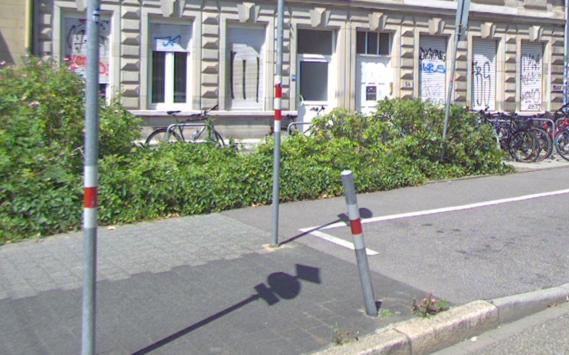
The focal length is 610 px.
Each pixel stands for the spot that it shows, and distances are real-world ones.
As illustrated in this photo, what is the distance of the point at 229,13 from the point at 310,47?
120 inches

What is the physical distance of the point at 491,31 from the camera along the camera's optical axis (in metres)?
17.4

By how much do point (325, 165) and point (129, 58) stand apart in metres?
6.91

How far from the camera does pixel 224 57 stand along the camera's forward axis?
15187mm

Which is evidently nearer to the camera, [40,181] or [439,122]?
[40,181]

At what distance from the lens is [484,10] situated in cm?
1712

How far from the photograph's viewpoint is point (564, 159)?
12526mm

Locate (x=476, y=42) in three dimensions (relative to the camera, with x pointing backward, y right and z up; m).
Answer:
(-17.59, 5.77, 3.88)

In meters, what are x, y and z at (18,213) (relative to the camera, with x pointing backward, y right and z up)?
(-6.37, -2.55, -0.31)

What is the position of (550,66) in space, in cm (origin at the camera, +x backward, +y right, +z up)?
(-1830, 844, 335)

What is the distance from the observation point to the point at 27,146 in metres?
9.16

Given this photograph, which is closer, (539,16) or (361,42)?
(361,42)

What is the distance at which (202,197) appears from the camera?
7274 millimetres

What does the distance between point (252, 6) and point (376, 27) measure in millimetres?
3528

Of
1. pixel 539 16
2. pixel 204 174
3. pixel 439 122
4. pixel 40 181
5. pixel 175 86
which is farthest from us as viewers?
pixel 539 16

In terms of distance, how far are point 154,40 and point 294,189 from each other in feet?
26.8

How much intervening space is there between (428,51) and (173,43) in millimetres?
7169

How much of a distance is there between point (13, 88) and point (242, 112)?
7715 millimetres

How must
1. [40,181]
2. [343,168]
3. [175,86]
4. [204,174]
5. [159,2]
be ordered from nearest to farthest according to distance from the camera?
[40,181] < [204,174] < [343,168] < [159,2] < [175,86]

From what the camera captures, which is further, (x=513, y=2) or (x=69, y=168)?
(x=513, y=2)

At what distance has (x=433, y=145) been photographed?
10342 millimetres

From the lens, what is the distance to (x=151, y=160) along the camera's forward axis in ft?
29.8

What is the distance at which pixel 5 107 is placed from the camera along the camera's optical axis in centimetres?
877
